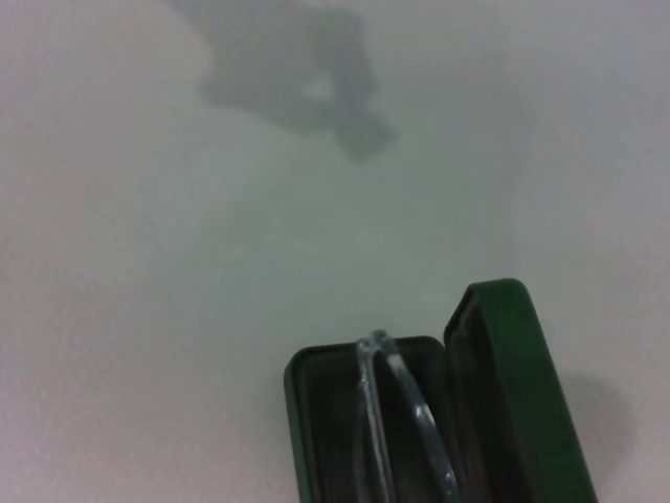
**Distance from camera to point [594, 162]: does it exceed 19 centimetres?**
Yes.

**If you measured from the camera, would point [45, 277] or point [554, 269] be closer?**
Point [45, 277].

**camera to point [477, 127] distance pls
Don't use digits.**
Thirty-one centimetres.

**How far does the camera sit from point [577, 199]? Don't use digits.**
Thirty-one centimetres.

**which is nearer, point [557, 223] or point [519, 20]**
Point [557, 223].

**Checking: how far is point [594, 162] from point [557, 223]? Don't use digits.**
Five centimetres.

